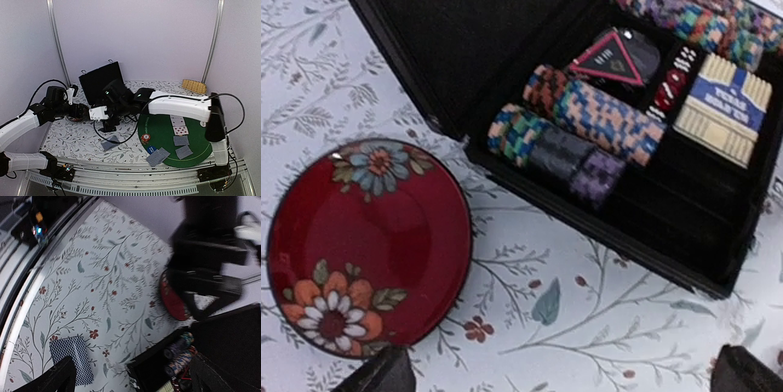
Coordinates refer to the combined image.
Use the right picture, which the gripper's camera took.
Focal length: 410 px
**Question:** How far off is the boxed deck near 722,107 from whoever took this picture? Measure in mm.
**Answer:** 294 mm

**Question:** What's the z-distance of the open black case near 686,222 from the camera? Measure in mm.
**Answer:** 282 mm

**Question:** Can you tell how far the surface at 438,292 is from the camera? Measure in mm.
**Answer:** 260 mm

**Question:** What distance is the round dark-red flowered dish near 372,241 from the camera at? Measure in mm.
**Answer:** 282 mm

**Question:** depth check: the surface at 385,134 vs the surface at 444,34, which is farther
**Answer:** the surface at 385,134

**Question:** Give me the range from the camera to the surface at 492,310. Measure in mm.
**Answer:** 269 mm

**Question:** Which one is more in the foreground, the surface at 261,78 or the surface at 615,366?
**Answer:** the surface at 615,366

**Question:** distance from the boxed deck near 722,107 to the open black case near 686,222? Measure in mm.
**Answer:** 99 mm

